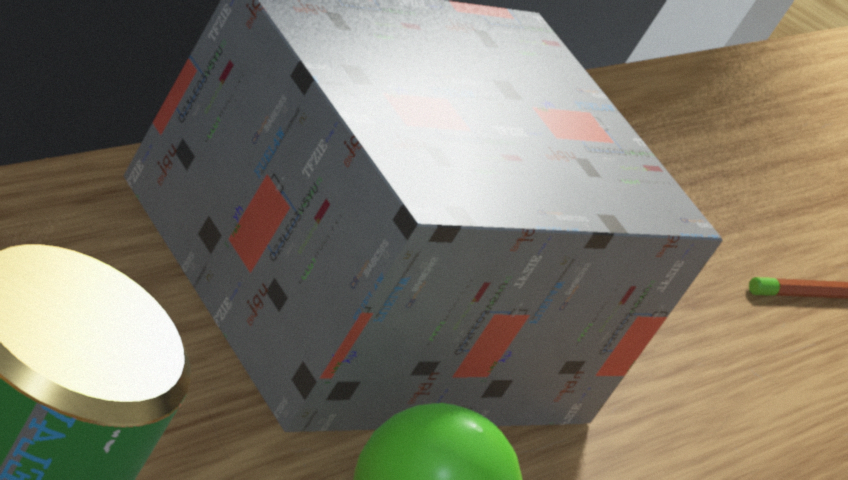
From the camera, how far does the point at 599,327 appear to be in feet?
3.004

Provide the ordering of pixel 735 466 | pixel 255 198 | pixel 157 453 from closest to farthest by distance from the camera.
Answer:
pixel 157 453 < pixel 255 198 < pixel 735 466

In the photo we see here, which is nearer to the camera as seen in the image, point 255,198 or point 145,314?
point 145,314

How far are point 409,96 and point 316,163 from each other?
0.049 metres

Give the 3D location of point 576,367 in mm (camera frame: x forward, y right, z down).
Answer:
(928, 57, 48)

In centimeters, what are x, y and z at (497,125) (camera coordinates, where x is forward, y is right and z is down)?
(89.6, 2.7, -4.1)

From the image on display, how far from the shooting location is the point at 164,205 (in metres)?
0.914

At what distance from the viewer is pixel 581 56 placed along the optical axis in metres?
1.654

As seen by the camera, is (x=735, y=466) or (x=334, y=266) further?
(x=735, y=466)

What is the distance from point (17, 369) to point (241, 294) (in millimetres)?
270

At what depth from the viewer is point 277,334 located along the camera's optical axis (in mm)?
863

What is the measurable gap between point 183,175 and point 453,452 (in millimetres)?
169

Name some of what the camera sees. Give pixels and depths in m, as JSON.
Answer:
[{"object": "box", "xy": [414, 212], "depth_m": 0.817}]

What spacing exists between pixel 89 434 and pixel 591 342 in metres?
0.336

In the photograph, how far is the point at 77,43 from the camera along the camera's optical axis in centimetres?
120.8

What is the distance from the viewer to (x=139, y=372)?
633 mm

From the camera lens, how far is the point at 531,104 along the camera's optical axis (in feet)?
3.028

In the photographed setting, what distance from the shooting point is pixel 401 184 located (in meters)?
0.827
